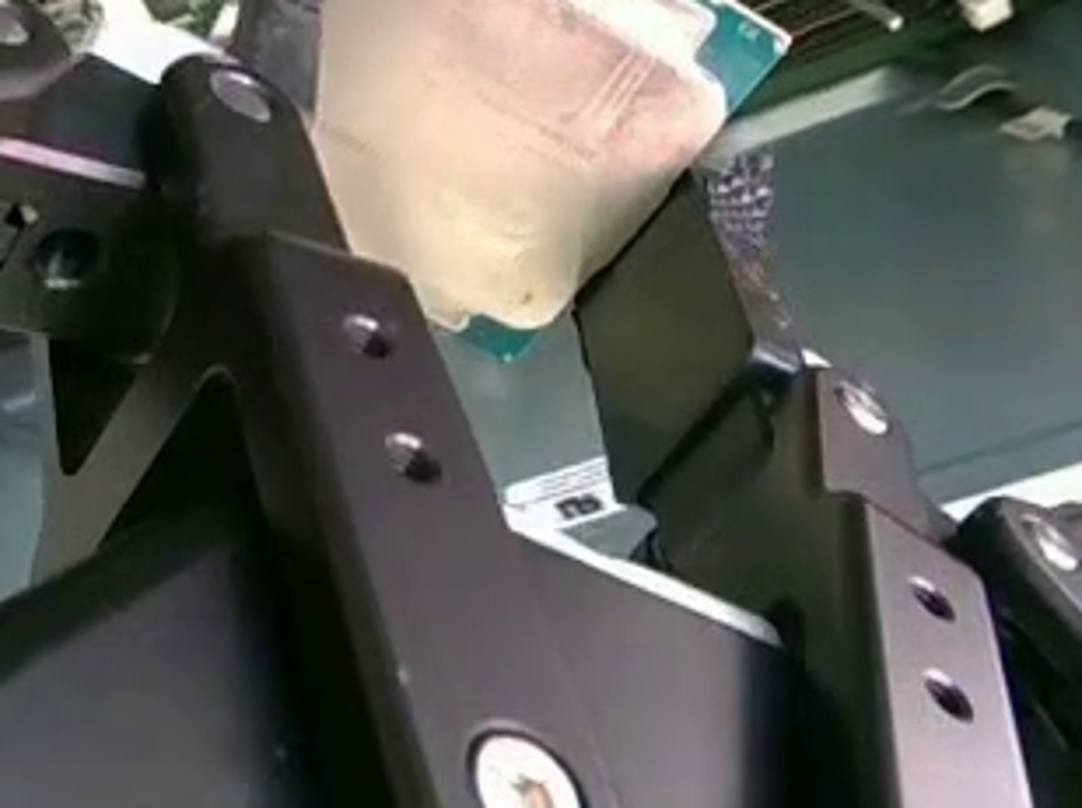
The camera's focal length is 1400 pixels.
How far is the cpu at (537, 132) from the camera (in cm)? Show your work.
Actual span ≈ 4.2 cm
Edges: (325, 2), (656, 205)
Apparent span = sqrt((656 - 325)^2 + (205 - 2)^2) = 388 px
Distance = focal length * actual span / apparent span = 1400 * 4.2 / 388 = 15.2 cm
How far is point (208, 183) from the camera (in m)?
0.098
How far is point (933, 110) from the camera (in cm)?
33.0
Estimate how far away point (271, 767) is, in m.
0.064
